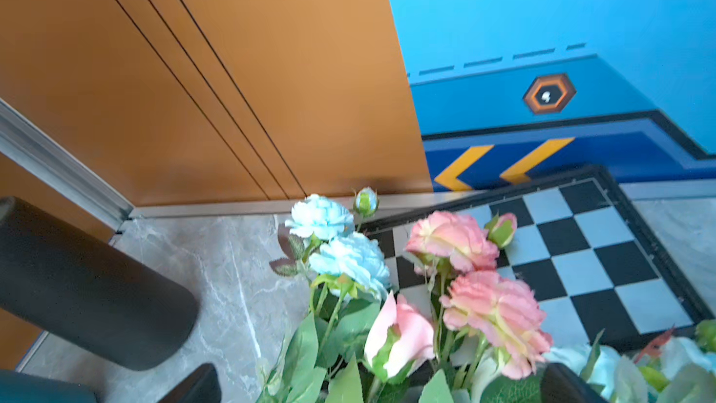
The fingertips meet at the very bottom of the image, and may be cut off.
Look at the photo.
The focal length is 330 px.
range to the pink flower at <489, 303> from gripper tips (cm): 15.4
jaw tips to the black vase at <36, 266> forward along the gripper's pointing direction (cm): 15.7
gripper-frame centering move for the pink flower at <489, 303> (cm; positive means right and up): (7.5, -7.7)
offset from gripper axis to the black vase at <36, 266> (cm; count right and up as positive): (-29.2, -8.8)
